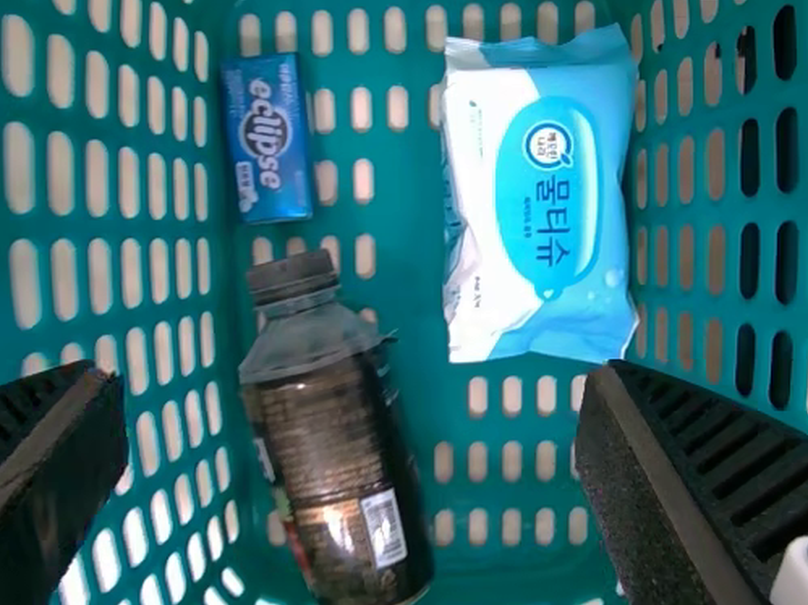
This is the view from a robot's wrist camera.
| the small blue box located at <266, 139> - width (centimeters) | 4 |
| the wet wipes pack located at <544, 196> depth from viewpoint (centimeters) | 27 |
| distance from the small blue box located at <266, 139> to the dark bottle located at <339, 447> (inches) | 6 |
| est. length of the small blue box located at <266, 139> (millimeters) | 77 |
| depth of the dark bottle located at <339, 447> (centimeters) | 27 |
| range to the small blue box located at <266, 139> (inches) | 12 |
